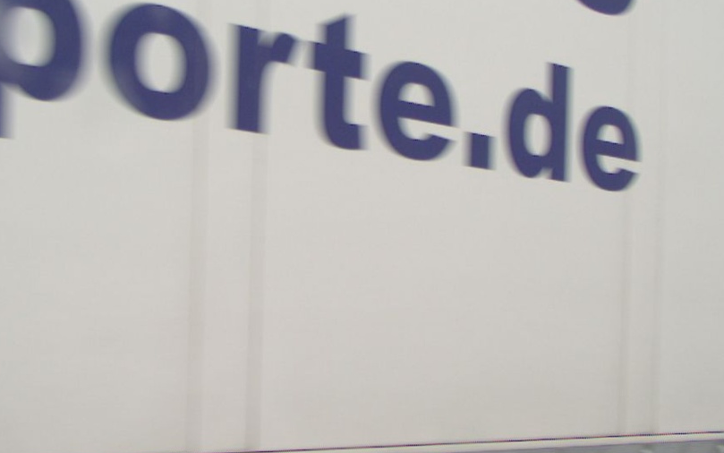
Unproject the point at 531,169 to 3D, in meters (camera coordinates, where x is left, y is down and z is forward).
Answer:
(-0.39, -0.12, 2.17)

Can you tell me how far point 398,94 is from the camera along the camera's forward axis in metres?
1.97

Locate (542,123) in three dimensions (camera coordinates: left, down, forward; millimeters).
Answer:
(-415, -224, 2214)

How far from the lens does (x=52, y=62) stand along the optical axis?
4.63 ft

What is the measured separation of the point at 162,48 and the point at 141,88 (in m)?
0.13

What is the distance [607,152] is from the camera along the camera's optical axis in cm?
235

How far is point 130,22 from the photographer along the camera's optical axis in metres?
1.61

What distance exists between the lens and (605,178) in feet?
7.66

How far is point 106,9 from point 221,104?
0.28 meters

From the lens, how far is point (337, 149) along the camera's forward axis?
1.86 meters

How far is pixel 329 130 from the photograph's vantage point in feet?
6.02

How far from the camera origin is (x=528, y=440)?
2032 millimetres

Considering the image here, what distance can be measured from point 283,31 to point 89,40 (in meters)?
0.50

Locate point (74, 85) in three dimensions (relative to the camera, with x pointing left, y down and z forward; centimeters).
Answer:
(50, -23, 151)

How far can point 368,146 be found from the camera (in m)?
1.91
